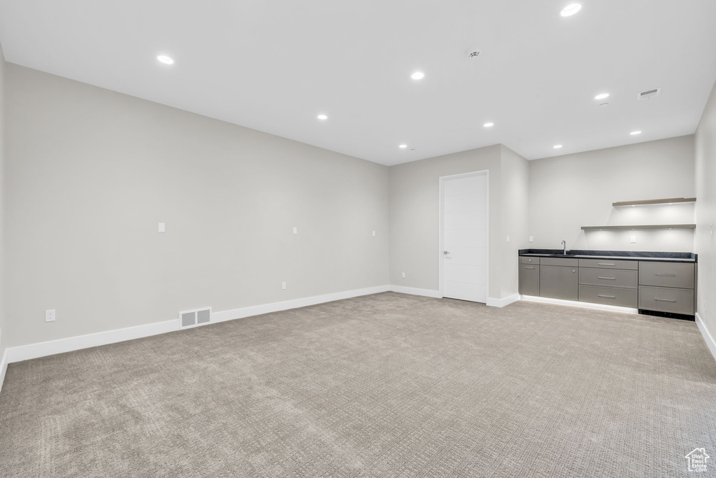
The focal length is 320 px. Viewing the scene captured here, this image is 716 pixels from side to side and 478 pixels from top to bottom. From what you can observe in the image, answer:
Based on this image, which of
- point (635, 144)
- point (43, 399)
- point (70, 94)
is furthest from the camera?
point (635, 144)

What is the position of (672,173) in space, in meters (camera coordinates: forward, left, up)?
(5.20, -5.09, 1.05)

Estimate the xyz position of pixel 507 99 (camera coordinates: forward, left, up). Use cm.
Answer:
(377, -175, 164)

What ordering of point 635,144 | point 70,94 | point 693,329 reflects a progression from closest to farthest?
point 70,94 < point 693,329 < point 635,144

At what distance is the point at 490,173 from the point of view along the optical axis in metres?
5.68

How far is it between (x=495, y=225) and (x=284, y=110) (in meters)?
3.96

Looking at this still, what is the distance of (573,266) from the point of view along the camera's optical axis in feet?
18.7

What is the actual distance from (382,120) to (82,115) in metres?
3.49

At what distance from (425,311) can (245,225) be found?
3158 millimetres

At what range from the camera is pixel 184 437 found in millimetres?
1928

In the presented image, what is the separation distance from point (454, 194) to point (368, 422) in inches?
197

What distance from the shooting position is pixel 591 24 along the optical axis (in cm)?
245

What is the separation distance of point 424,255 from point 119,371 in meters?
5.28

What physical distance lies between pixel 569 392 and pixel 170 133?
197 inches

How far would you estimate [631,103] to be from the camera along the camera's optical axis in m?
3.85

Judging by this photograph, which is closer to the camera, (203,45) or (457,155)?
(203,45)

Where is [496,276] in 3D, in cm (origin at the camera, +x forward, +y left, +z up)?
(564, -242, -65)

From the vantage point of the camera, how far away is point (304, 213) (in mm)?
5648

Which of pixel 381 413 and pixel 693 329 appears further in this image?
pixel 693 329

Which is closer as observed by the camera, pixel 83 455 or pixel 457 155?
pixel 83 455

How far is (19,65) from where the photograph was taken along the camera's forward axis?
313cm

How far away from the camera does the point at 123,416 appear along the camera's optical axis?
2.16 metres

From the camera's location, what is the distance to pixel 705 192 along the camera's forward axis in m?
3.84
